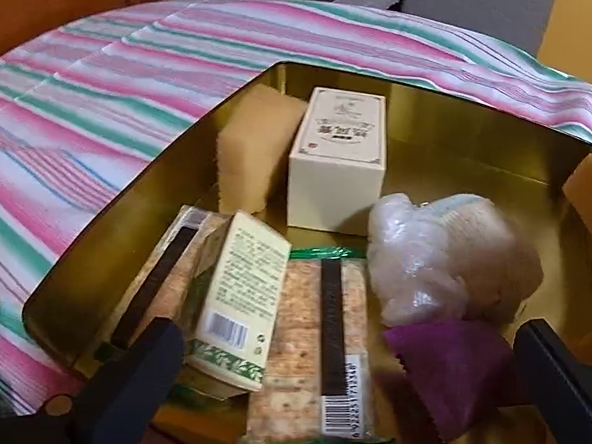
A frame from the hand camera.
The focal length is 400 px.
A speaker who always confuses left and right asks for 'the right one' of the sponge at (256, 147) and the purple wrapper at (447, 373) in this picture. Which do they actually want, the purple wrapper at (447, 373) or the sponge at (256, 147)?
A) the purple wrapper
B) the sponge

B

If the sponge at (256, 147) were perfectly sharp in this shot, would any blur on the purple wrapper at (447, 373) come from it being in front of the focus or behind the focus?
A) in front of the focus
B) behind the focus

A

